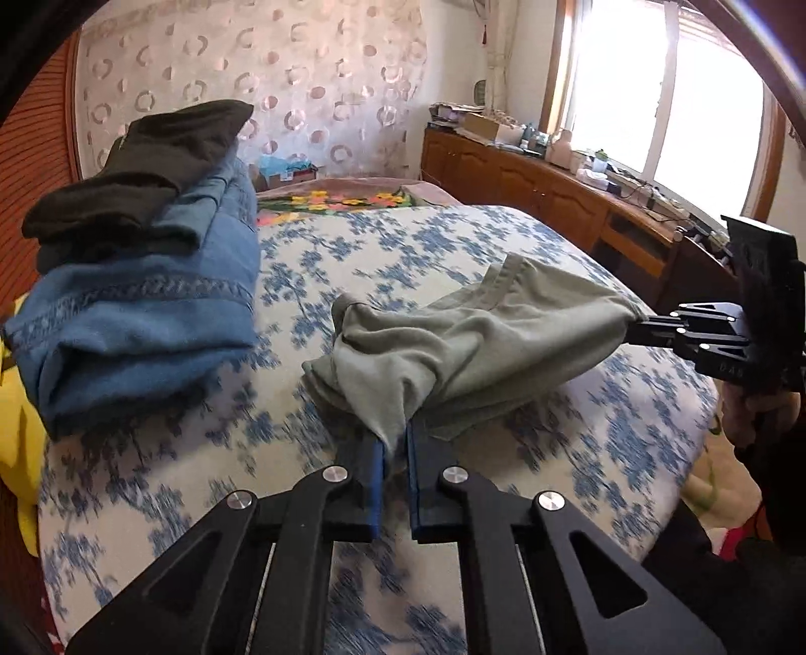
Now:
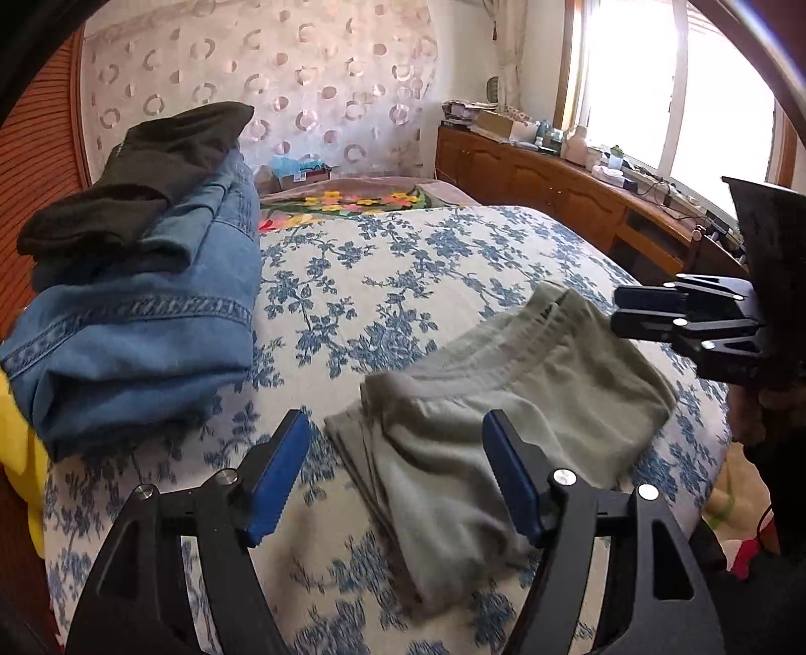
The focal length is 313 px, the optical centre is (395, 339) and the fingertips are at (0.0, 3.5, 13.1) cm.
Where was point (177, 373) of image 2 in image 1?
[185, 349]
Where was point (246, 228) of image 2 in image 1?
[247, 220]
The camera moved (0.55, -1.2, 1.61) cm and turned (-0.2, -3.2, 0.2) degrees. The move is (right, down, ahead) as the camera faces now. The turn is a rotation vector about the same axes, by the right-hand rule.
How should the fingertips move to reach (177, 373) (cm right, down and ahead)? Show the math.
In image 1: (185, 349)
Lens distortion: too large to triangulate
Depth: about 12.6 cm
Right of the camera: about -10.7 cm
Down from the camera: about 1.7 cm
Offset = (right, down, depth) - fingertips = (-10.7, 1.7, 12.6) - (0.0, 3.5, 13.1) = (-10.7, -1.8, -0.5) cm
Between the fingers? no
